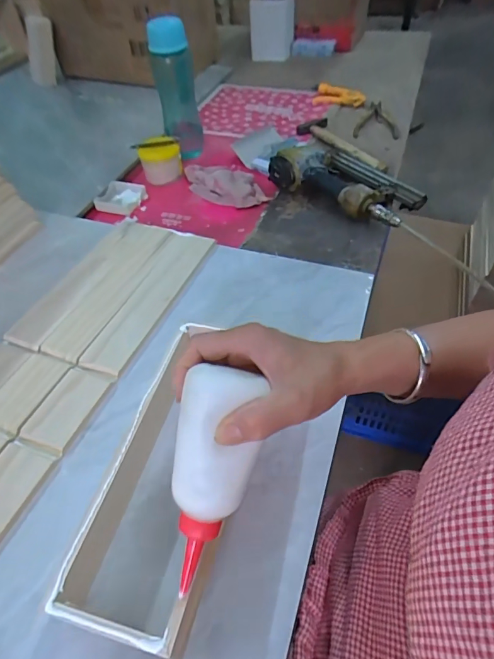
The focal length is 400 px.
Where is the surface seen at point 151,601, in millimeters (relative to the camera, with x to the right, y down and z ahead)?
(-75, 214, 316)

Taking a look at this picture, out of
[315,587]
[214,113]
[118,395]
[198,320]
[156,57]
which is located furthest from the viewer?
[214,113]

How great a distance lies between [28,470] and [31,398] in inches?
3.45

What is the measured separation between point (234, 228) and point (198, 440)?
48.0 cm

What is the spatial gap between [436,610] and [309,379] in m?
0.139

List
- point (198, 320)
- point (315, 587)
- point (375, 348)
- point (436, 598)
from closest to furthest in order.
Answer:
point (436, 598), point (375, 348), point (315, 587), point (198, 320)

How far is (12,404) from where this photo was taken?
1.480 ft

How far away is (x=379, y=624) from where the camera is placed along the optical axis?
0.302 meters

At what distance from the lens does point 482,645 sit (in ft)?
0.454

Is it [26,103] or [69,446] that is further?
[26,103]

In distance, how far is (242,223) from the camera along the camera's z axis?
2.252 ft

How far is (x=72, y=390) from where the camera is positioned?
1.501ft

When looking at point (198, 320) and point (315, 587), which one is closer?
point (315, 587)

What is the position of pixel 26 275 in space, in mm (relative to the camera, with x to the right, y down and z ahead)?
(-319, -78, 581)

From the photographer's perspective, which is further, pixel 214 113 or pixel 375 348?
pixel 214 113

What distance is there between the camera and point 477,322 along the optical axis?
335mm

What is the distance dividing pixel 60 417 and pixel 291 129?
2.655 feet

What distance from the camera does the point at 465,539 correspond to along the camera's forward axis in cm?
16.1

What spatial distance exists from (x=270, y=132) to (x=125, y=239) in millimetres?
446

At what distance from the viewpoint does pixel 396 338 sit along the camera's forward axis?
31.7 centimetres

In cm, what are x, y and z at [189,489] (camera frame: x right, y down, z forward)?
(-3.8, 10.5, 26.3)

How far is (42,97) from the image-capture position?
114.1 centimetres

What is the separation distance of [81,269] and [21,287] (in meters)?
0.084
